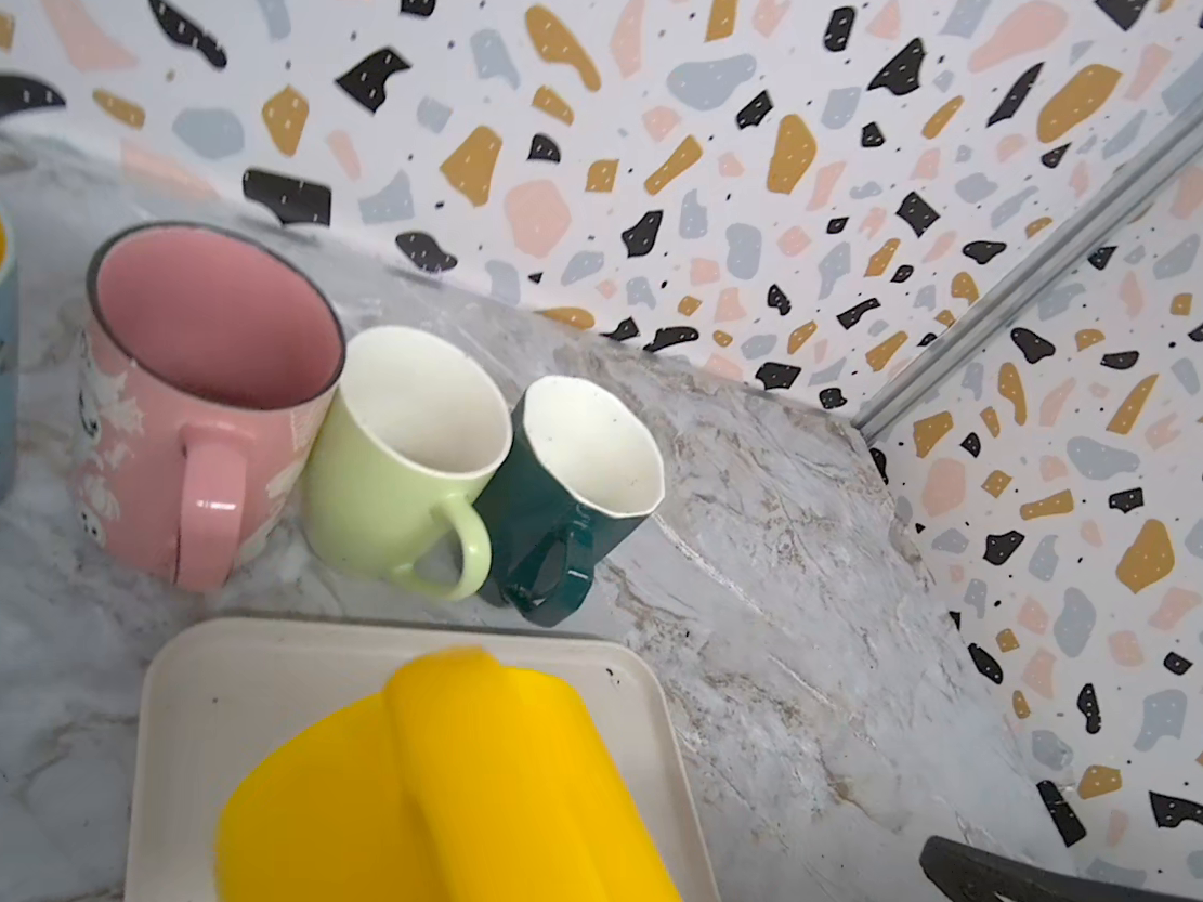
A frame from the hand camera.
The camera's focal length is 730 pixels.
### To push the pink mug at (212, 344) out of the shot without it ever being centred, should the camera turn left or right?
Right.

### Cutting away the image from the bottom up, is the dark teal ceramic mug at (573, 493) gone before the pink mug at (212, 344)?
Yes.

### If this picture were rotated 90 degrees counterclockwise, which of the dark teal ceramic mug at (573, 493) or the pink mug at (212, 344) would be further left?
The pink mug.

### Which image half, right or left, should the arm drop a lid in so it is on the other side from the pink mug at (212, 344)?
Right.

